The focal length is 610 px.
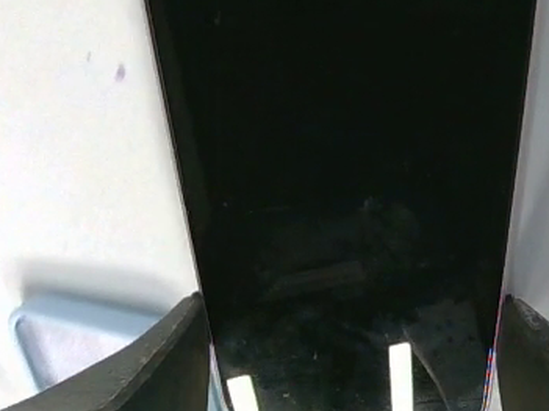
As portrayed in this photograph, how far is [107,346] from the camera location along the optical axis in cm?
23.6

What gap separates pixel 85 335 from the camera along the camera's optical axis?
23.8 cm

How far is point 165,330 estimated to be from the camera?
0.397 ft

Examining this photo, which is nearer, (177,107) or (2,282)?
(177,107)

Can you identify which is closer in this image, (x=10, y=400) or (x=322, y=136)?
(x=322, y=136)

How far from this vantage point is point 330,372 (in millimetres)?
145

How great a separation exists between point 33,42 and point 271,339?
105 millimetres

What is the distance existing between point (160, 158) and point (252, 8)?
0.263 ft

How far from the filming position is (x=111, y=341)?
233mm

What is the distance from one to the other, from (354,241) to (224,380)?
0.052 metres

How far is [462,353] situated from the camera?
0.137 m

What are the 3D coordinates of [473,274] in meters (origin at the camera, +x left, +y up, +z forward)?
(-0.041, -0.014, 0.127)

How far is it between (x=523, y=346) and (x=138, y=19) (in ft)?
0.390

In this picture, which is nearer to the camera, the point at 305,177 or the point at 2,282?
the point at 305,177

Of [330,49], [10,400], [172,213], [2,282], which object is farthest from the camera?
[10,400]

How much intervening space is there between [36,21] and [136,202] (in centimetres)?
5.5

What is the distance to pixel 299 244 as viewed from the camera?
0.130 m

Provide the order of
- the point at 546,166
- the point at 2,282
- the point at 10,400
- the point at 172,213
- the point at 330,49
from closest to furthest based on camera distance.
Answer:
the point at 330,49
the point at 546,166
the point at 172,213
the point at 2,282
the point at 10,400

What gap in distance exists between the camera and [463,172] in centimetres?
11.6

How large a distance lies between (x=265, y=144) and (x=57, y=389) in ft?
0.181

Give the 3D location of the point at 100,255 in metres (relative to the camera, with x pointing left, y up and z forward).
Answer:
(0.056, -0.016, 0.213)

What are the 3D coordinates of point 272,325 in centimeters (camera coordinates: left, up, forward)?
(0.0, -2.7, 14.2)

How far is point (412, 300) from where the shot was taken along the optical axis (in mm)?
132
